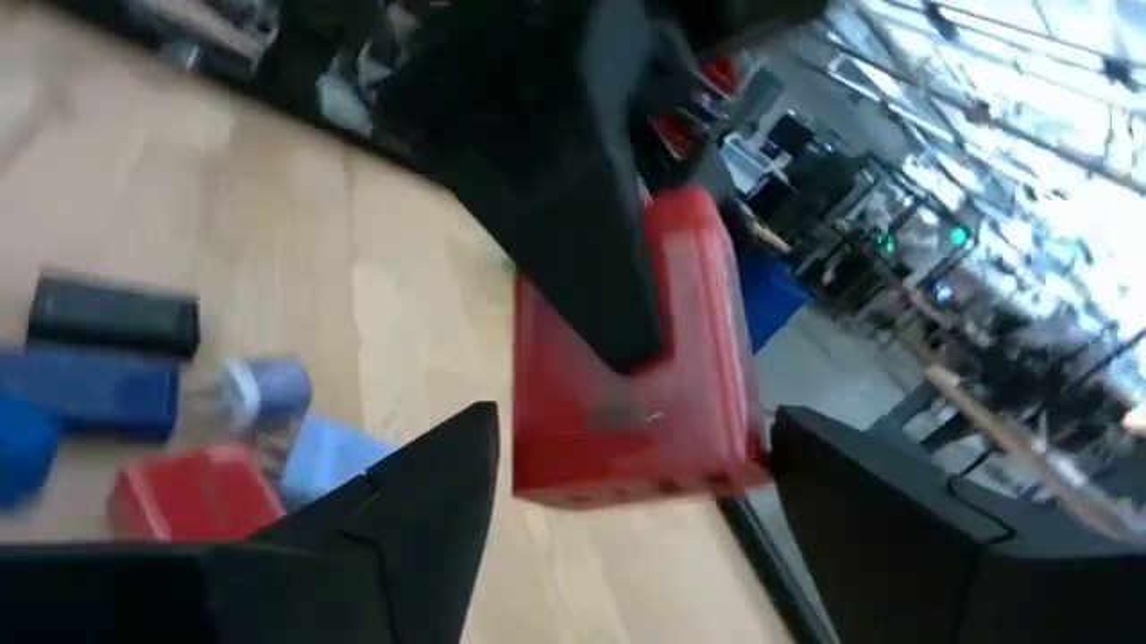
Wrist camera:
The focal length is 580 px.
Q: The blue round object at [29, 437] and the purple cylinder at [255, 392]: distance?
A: 0.081 metres
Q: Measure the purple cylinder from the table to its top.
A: It stands 0.031 metres high.
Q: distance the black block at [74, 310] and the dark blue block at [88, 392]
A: ~0.048 metres
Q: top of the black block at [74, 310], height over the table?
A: Its top is 0.019 metres up.
